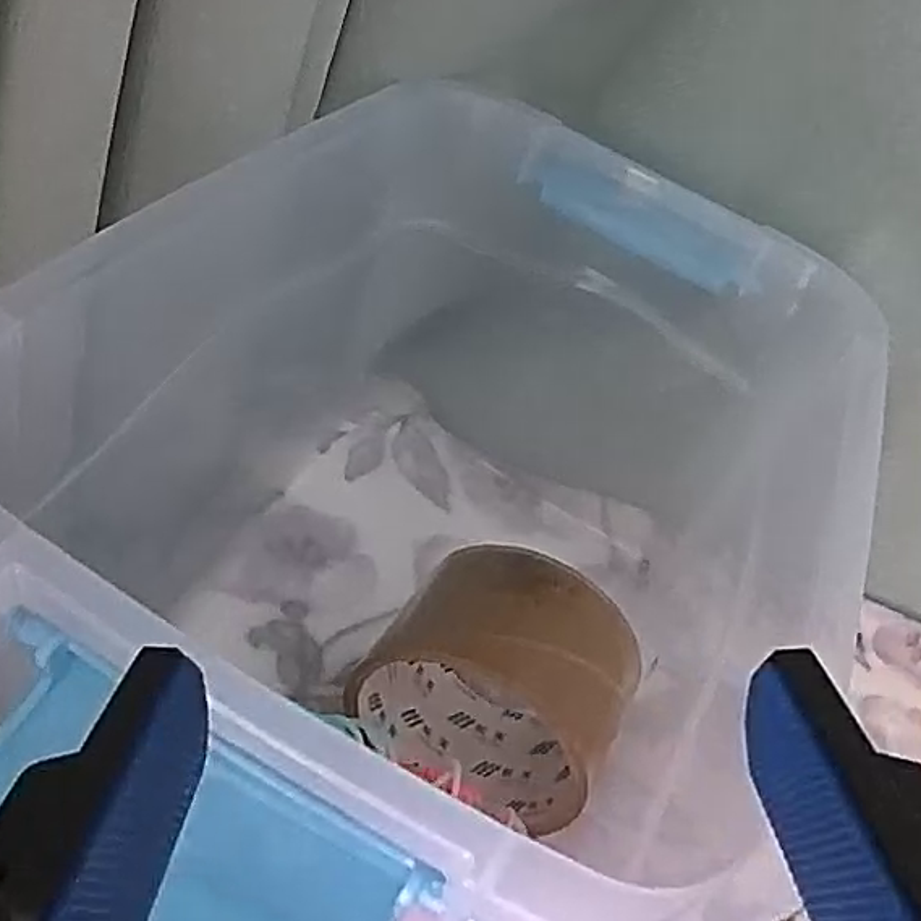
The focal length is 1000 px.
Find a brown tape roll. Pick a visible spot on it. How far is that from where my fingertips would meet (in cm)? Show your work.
Where the fingertips would meet: pixel (461, 668), depth ≈ 13.1 cm
Brown tape roll: pixel (500, 682), depth ≈ 28.6 cm
Forward = object depth - fingertip depth = 28.6 - 13.1 = 15.5 cm
Right of the fingertips ≈ 1.1 cm
Down from the fingertips ≈ 4.6 cm
Straight-line distance = √(forward² + right² + down²) = √(15.5² + 1.1² + 4.6²) = 16.2 cm
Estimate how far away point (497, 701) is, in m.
0.29
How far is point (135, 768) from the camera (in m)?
0.09
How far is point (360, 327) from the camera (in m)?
0.44
